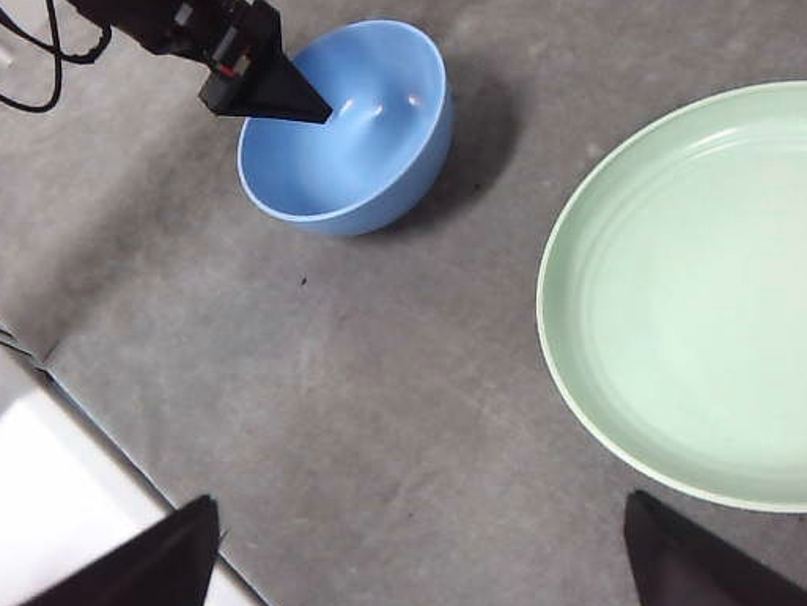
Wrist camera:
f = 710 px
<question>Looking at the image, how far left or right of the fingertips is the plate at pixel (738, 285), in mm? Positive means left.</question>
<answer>-146</answer>
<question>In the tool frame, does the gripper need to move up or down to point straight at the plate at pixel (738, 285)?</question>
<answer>down</answer>
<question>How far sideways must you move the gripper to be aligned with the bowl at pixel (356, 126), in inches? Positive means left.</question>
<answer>1.7</answer>
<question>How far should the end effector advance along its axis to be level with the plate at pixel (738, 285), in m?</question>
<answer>0.212</answer>
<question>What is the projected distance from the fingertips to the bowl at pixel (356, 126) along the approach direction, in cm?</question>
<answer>37.5</answer>
